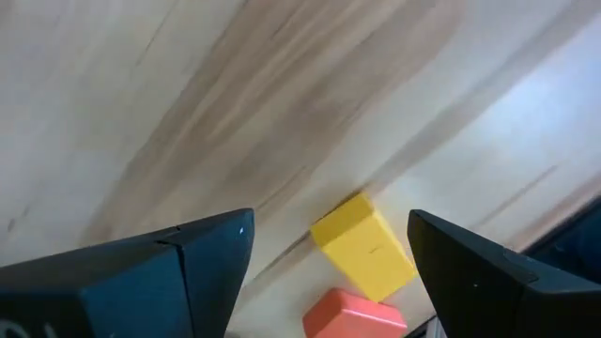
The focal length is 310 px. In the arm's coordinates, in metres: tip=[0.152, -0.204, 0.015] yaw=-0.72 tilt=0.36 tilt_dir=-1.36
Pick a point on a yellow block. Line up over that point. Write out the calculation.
Yellow block: pixel (353, 235)
Going straight down, the gripper lands at: (307, 181)
Gap right in the image: about 0.018 m
Gap up in the image: about -0.023 m
Image right, in the arm's axes = (cos(yaw), sin(yaw)) = (cos(-0.72), sin(-0.72)) = (0.752, -0.659)
Image up, in the arm's axes = (-sin(yaw), cos(yaw)) = (0.659, 0.752)
Move = gap right * image right + gap up * image up = 0.018 * (0.752, -0.659) + (-0.023) * (0.659, 0.752) = (-0.002, -0.029) m
Target = tip + move = (0.152, -0.204) + (-0.002, -0.029) = (0.150, -0.233) m
Length of the move = sqrt((-0.002)^2 + (-0.029)^2) = 0.029 m
Lined up already (within 0.02 m)? 0.029 >= 0.02, so no
